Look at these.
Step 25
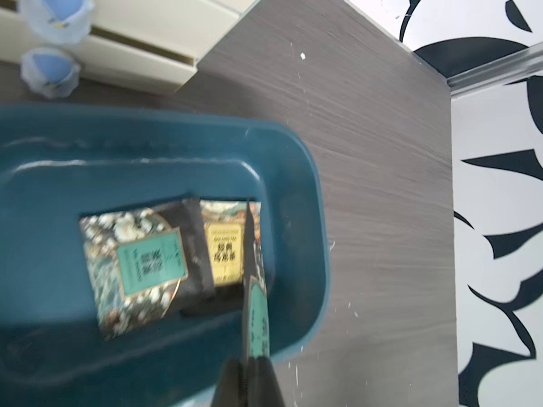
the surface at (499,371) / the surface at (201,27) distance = 698 millimeters.
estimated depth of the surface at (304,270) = 276 millimeters.
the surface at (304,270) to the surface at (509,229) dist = 501 millimeters.
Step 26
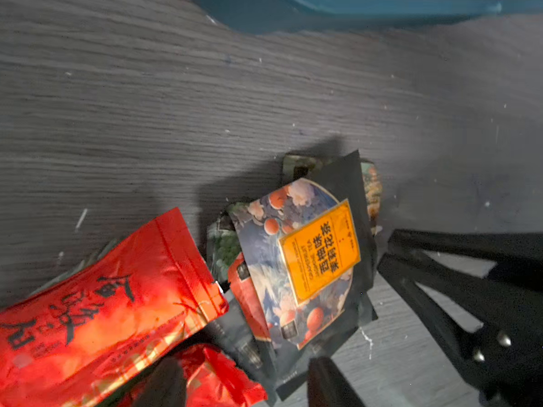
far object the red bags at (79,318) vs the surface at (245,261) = The surface at (245,261).
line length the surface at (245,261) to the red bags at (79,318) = 72 millimeters.
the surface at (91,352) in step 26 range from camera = 117 millimeters.
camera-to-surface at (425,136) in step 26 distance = 239 millimeters.
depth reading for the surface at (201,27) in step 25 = 173 millimeters.
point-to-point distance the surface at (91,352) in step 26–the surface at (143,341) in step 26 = 20 millimeters.
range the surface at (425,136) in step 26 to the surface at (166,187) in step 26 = 192 millimeters.
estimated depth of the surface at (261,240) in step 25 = 296 millimeters.
